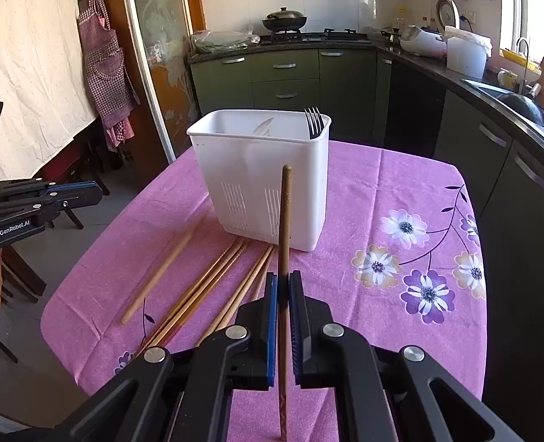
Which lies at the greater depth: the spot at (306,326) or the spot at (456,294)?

the spot at (456,294)

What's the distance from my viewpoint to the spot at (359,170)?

approximately 44 centimetres

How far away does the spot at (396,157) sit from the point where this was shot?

approximately 46 centimetres

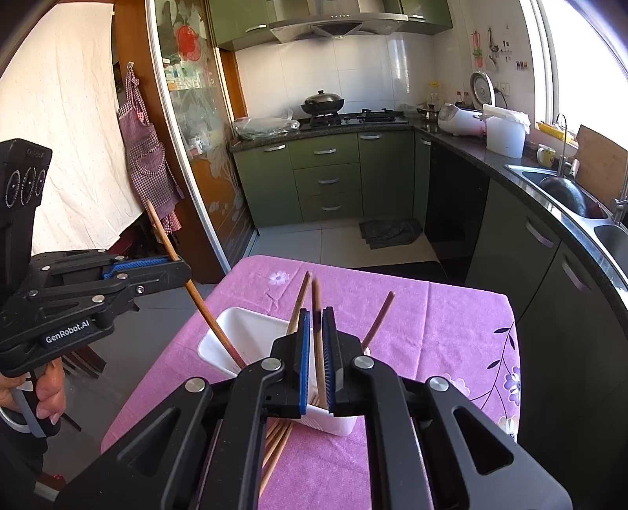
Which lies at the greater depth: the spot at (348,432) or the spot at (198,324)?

the spot at (198,324)

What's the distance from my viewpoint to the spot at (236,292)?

approximately 48 centimetres

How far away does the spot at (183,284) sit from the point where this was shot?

approximately 15 centimetres

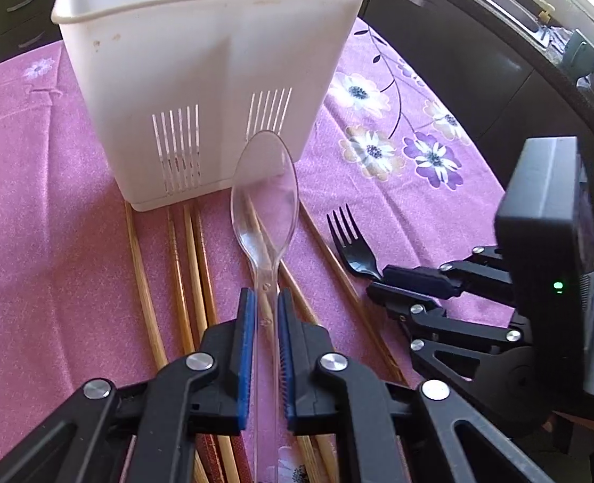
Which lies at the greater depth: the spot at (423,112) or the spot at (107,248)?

the spot at (423,112)

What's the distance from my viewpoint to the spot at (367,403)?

approximately 7 centimetres

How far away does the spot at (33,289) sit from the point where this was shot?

approximately 17 centimetres

